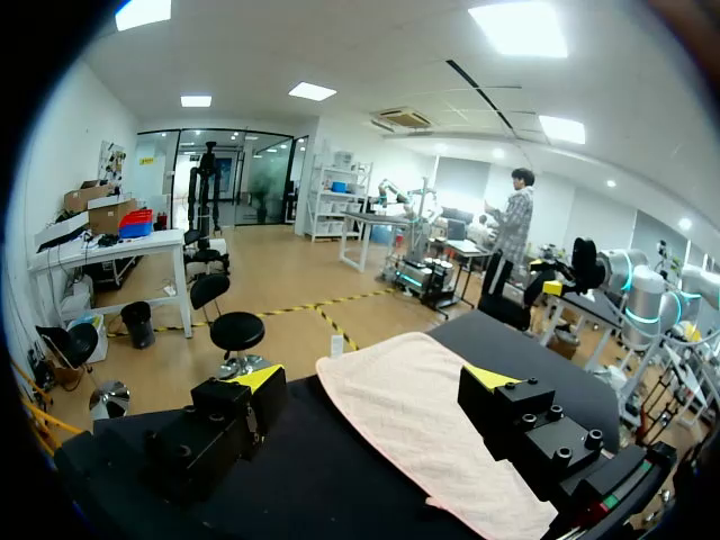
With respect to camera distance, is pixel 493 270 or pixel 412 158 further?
pixel 412 158

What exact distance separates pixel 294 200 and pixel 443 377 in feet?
15.471

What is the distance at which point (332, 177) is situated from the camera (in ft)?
12.245

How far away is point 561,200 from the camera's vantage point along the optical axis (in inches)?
119.20

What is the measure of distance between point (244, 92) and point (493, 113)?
3321 millimetres

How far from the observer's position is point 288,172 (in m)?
4.240

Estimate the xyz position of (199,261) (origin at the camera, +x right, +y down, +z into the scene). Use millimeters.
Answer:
(-1627, -167, 1860)

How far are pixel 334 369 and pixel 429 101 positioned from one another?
323.6 cm

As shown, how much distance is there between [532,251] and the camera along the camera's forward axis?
344.2 centimetres

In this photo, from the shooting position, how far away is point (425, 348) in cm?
56.1

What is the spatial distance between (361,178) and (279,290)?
2.850 metres

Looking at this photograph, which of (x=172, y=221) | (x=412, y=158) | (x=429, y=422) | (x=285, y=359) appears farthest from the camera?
(x=412, y=158)

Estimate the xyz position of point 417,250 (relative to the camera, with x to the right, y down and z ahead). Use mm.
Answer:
(586, -348, 2848)

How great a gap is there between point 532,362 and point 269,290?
7.119 feet

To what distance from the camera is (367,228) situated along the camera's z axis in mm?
2990

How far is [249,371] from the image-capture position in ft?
3.817

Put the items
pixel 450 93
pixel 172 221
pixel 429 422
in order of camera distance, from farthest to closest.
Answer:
pixel 172 221
pixel 450 93
pixel 429 422

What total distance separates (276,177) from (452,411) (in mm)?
4853

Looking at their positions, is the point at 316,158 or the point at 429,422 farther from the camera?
the point at 316,158

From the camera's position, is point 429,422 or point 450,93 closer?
point 429,422

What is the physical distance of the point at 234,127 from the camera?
3.195m

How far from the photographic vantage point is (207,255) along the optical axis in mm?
1893

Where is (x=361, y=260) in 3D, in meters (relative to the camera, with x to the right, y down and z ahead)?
(-0.102, -0.237, 3.050)
